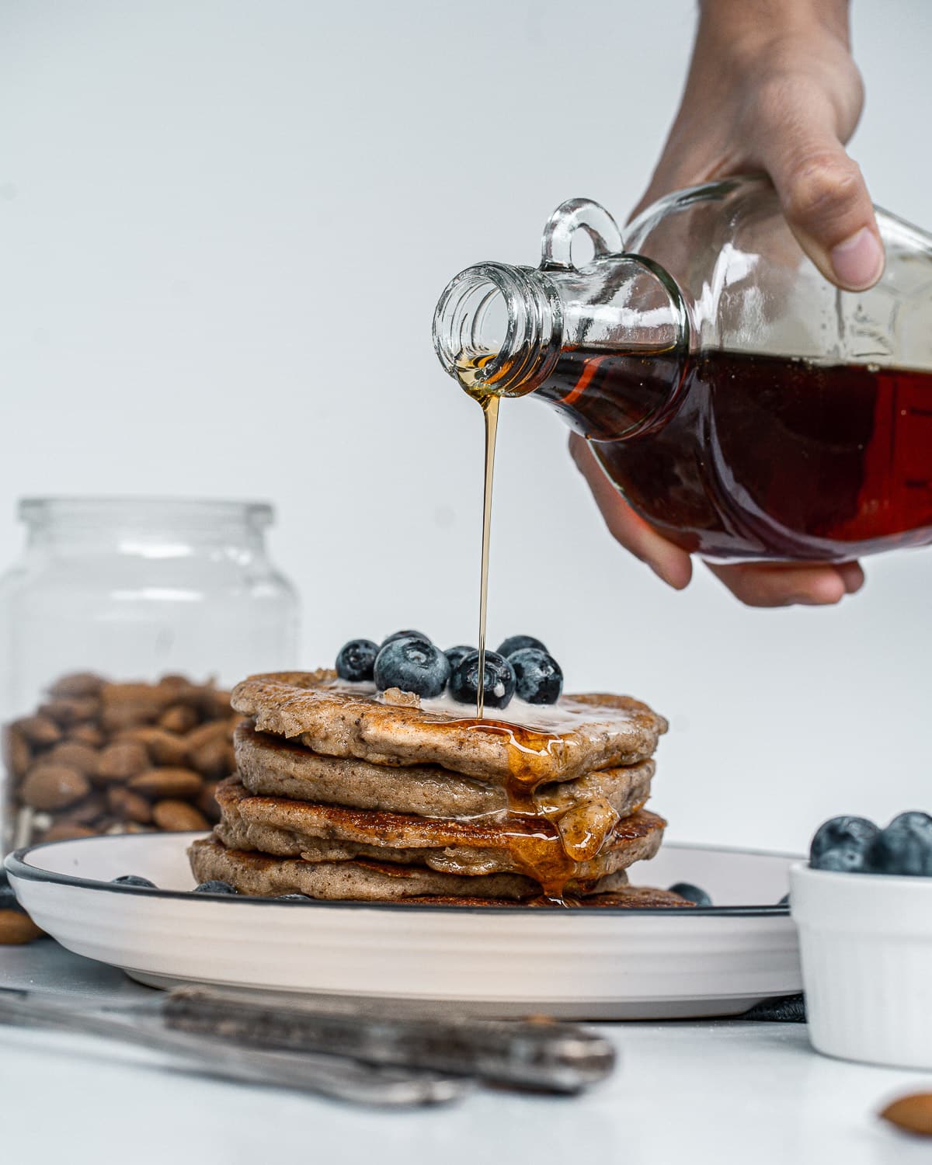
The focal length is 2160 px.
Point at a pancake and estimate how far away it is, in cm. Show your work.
Pixel: (363, 880)
Opposite edges: (191, 866), (617, 890)
Size in pixels = √((617 - 191)² + (890 - 866)²) = 427 px
Real size ≈ 9.3 cm
Distance = focal length · real size / size in pixels = 2160 · 9.3 / 427 = 47.0 cm
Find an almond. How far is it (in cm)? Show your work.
Pixel: (132, 705)
Opposite edges: (102, 711), (172, 698)
Size in pixels = √((172 - 102)² + (711 - 698)²) = 71 px
Real size ≈ 2.2 cm
Distance = focal length · real size / size in pixels = 2160 · 2.2 / 71 = 66.9 cm
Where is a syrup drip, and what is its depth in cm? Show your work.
Pixel: (487, 530)
Opposite edges: (480, 719), (492, 393)
Size in pixels = √((492 - 480)² + (719 - 393)²) = 326 px
Real size ≈ 7.4 cm
Distance = focal length · real size / size in pixels = 2160 · 7.4 / 326 = 49.0 cm
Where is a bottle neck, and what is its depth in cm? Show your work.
Pixel: (571, 340)
Opposite edges: (436, 317), (685, 359)
Size in pixels = √((685 - 436)² + (359 - 317)²) = 253 px
Real size ≈ 5.8 cm
Distance = focal length · real size / size in pixels = 2160 · 5.8 / 253 = 49.5 cm
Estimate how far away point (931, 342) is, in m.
0.514
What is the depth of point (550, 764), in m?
0.460
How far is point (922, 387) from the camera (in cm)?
51.1
